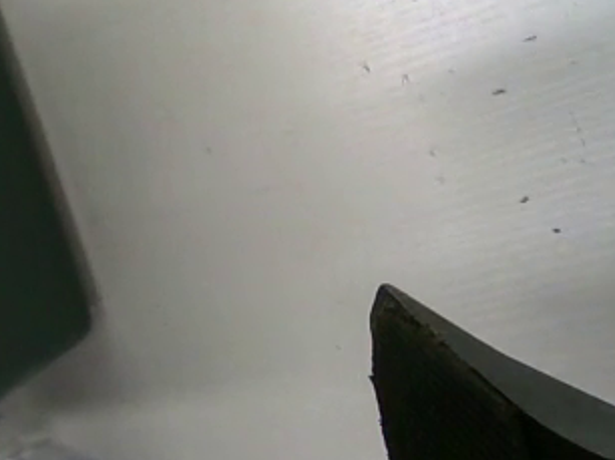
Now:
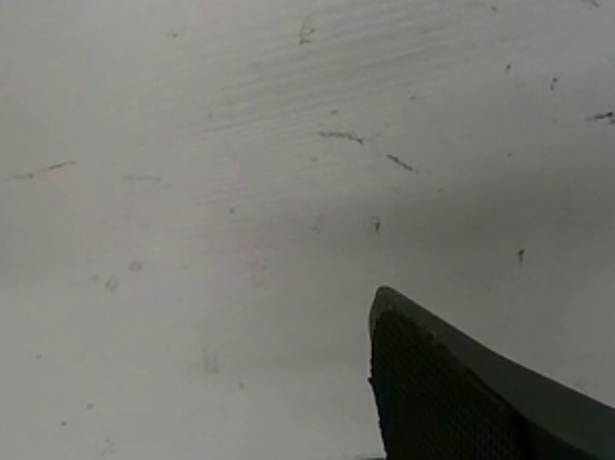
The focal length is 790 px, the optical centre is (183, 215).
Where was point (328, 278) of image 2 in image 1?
out of view
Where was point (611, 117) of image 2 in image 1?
out of view
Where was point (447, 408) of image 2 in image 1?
on the gripper
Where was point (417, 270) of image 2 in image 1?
out of view
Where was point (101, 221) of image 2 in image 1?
out of view
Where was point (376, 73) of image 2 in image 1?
hidden
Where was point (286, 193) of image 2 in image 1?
out of view
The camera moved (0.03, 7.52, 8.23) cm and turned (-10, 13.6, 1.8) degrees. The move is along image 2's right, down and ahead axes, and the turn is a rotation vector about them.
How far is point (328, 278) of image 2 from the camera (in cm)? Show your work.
Same point in image 1: out of view, so can't triangulate
Depth: about 30.5 cm
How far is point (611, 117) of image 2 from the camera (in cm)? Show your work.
Same point in image 1: out of view, so can't triangulate
Depth: about 25.3 cm
